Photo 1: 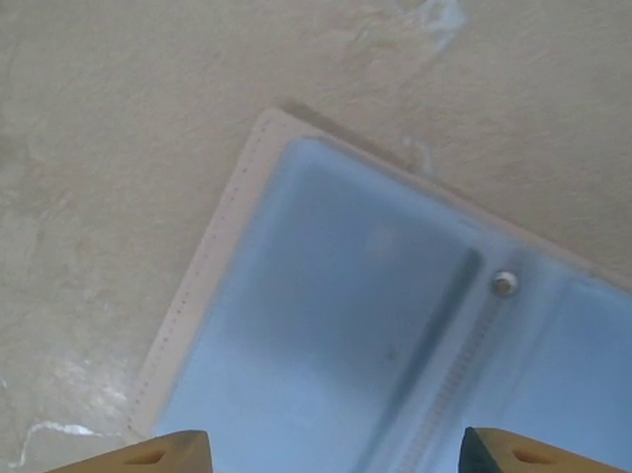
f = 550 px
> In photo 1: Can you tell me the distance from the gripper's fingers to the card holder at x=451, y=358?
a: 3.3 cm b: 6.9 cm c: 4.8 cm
b
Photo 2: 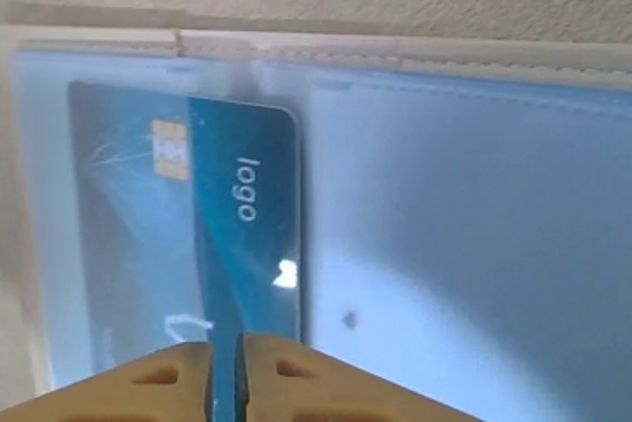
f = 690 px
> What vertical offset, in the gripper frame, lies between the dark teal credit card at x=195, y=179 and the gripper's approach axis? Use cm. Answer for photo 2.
0.3 cm up
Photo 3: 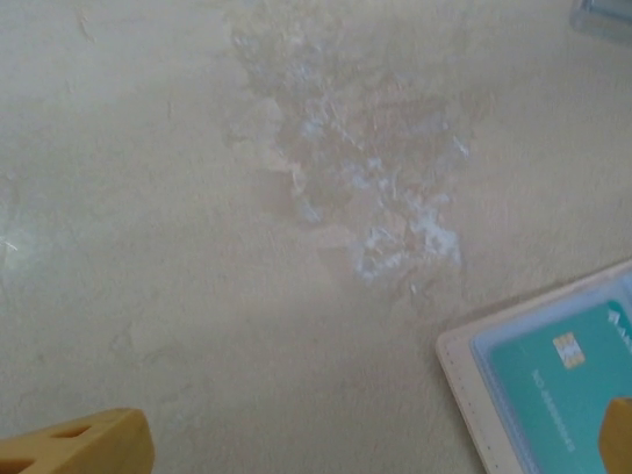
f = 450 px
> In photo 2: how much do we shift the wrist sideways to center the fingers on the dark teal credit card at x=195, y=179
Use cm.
0.7 cm left
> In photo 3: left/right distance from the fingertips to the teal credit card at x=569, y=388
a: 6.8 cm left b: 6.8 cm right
b
